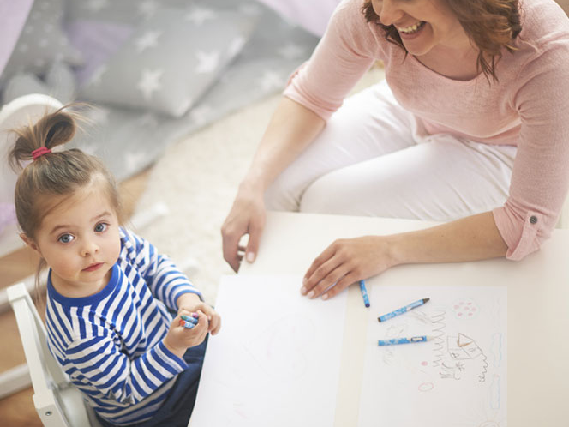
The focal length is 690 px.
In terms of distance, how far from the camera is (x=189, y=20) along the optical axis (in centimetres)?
237

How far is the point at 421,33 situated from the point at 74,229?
2.00 feet

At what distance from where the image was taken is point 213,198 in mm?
2072

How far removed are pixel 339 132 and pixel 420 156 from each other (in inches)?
7.2

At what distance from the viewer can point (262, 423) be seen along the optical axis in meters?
0.92

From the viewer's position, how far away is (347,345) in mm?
978

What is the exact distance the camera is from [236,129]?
226cm

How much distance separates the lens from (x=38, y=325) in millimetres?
1125

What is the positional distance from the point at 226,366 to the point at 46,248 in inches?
12.7

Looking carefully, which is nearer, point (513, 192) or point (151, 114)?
point (513, 192)

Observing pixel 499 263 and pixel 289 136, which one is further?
pixel 289 136

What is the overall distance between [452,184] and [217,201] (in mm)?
920

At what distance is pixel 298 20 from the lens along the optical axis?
7.39 ft

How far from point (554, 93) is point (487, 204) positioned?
314 mm

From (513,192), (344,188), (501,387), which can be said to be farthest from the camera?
(344,188)

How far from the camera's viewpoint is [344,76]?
1.31 m

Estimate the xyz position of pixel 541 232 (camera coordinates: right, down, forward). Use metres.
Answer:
(0.38, 0.03, 1.04)

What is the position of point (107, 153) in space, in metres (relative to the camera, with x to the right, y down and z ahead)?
(-0.55, -0.19, 2.14)

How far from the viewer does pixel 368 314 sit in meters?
1.01

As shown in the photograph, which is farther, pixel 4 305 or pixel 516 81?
pixel 4 305

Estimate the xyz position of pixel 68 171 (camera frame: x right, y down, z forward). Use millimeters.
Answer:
(-324, -62, 1022)

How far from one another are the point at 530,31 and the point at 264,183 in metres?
0.54

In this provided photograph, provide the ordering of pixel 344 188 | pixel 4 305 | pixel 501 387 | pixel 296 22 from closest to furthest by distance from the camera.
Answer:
pixel 501 387, pixel 344 188, pixel 4 305, pixel 296 22
